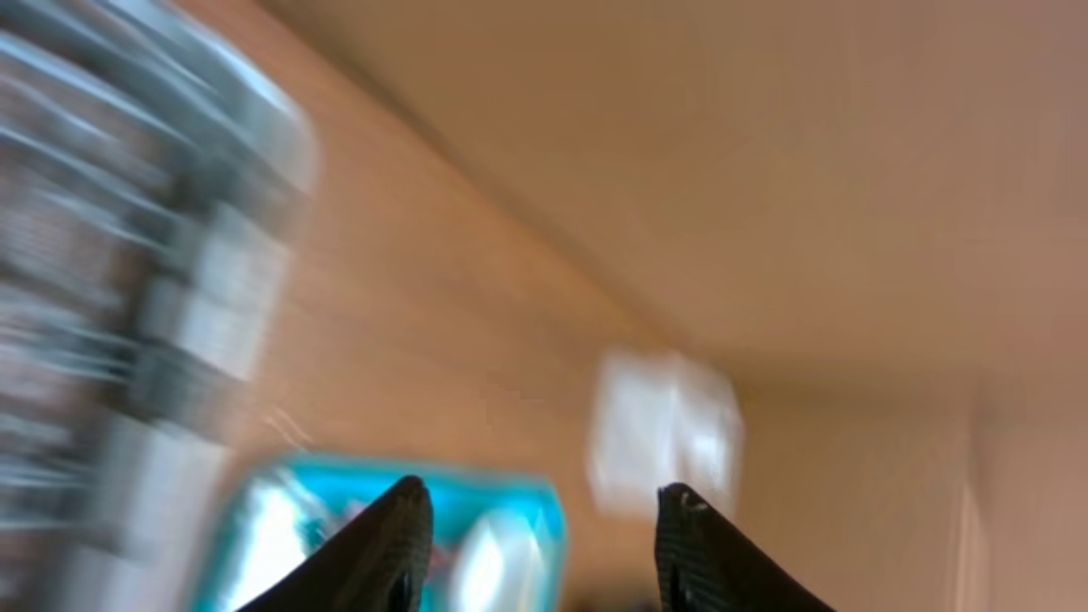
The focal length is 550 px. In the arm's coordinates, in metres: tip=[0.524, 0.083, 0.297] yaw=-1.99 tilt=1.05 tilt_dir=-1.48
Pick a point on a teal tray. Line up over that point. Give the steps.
Teal tray: at (330, 478)
Spot straight below the gripper: (20, 366)
Gap right in the image ≈ 0.168 m
Gap up in the image ≈ -0.098 m
Image right, in the arm's axes = (cos(yaw), sin(yaw)) = (cos(-1.99), sin(-1.99)) = (-0.407, -0.913)
Image up, in the arm's axes = (-sin(yaw), cos(yaw)) = (0.913, -0.407)
Move = gap right × image right + gap up × image up = 0.168 × (-0.407, -0.913) + (-0.098) × (0.913, -0.407) = (-0.158, -0.113) m
New position = tip + move = (0.524, 0.083) + (-0.158, -0.113) = (0.366, -0.030) m
Distance to move = √((-0.158)² + (-0.113)²) = 0.194 m
Lined up before moving (within 0.02 m)? 0.194 ≥ 0.02, so no
